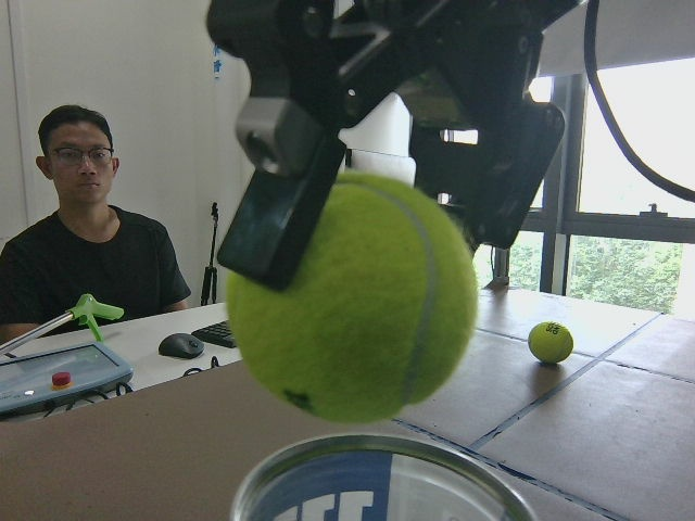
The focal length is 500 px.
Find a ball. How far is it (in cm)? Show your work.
Position in the image: (367, 330)
Edges: (270, 389), (453, 222)
Span in pixels = √((453 − 270)² + (389 − 222)²) = 248 px
True span ≈ 7.2 cm
Distance from the camera = focal length × true span / span in pixels = 500 × 7.2 / 248 = 14.5 cm
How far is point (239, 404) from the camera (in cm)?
65.7
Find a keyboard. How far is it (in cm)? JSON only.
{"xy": [215, 333], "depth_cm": 121.7}
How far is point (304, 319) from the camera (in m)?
0.134
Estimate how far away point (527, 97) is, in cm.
18.4
